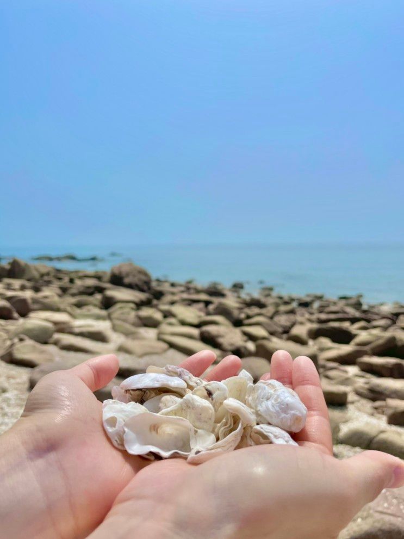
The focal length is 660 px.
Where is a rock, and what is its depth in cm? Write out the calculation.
Location: (147, 360)
Edges: (119, 366), (185, 355)
Span in the image = sqrt((185 - 119)^2 + (366 - 355)^2) = 67 px
Real span: about 45.6 cm
Distance from the camera = focal length * real span / span in the image = 660 * 45.6 / 67 = 449.2 cm
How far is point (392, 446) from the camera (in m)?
3.540
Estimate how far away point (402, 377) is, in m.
5.106
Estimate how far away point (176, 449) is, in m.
2.465
